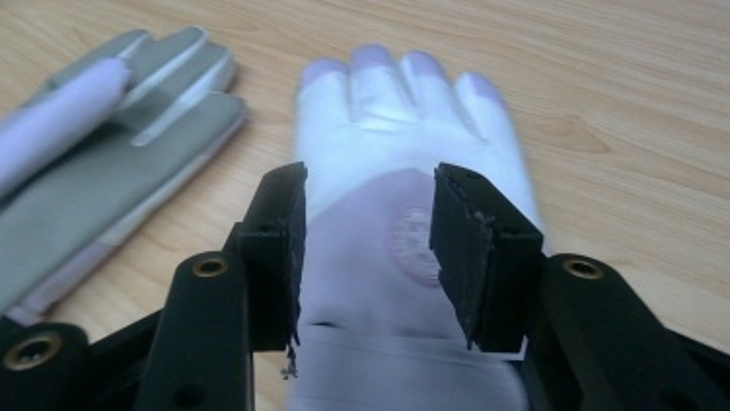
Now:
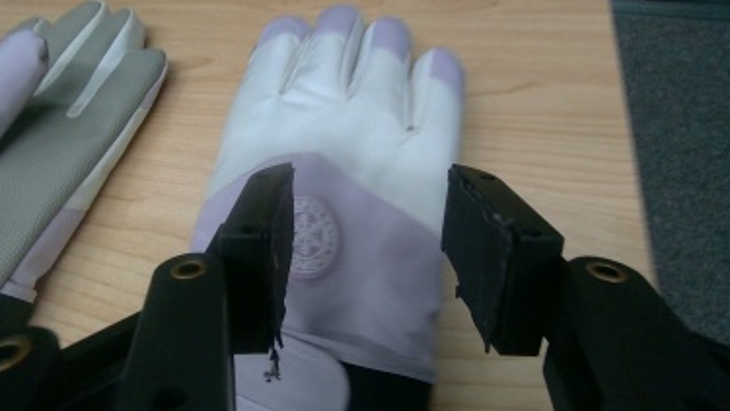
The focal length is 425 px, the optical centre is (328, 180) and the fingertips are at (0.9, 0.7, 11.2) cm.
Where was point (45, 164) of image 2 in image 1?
[96, 189]
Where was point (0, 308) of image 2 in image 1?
[1, 330]
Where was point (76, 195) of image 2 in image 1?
[113, 230]
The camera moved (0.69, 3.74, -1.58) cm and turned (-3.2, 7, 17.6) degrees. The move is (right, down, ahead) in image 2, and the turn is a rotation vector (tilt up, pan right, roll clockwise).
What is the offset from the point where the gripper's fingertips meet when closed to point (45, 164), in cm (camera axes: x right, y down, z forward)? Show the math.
Same point in image 1: (96, 189)
Lens distortion: small
Without the rotation = (96, 189) rotated by (3.2, -7, -17.6) degrees = (37, 249)
Shift in y = 249 − 164 = 85 px
Pixels from centre = 249 − 180 = 69 px
Depth = (focal length × move down − pixels from centre × move ahead) ÷ shift = (425 × 3.74 − 69 × (-1.58)) ÷ 85 = (1589.5 − (-109.02)) ÷ 85 = 1698.52 ÷ 85 = 20.0 cm
Right of the camera = (x − centre x) × depth ÷ focal length = (45 − 328) × 20.0 ÷ 425 = -13.3 cm
Down from the camera = (y − centre y) × depth ÷ focal length = (164 − 180) × 20.0 ÷ 425 = -0.8 cm
From the fingertips = (right, down, depth) − fingertips = (-13.3, -0.8, 20.0) − (0.9, 0.7, 11.2) = (-14.2, -1.5, 8.8) cm
If I closed now, would that point be between the fingertips? no
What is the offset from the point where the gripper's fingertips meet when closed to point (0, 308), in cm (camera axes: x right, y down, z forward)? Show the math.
Same point in image 1: (1, 330)
Lens distortion: small
Without the rotation = (1, 330) rotated by (3.2, -7, -17.6) degrees = (-15, 424)
Shift in y = 424 − 308 = 116 px
Pixels from centre = 424 − 180 = 244 px
Depth = (focal length × move down − pixels from centre × move ahead) ÷ shift = (425 × 3.74 − 244 × (-1.58)) ÷ 116 = (1589.5 − (-385.52)) ÷ 116 = 1975.02 ÷ 116 = 17.0 cm
Right of the camera = (x − centre x) × depth ÷ focal length = (0 − 328) × 17.0 ÷ 425 = -13.1 cm
Down from the camera = (y − centre y) × depth ÷ focal length = (308 − 180) × 17.0 ÷ 425 = 5.1 cm
From the fingertips = (right, down, depth) − fingertips = (-13.1, 5.1, 17.0) − (0.9, 0.7, 11.2) = (-14.0, 4.4, 5.8) cm
If I closed now, would that point be between the fingertips? no
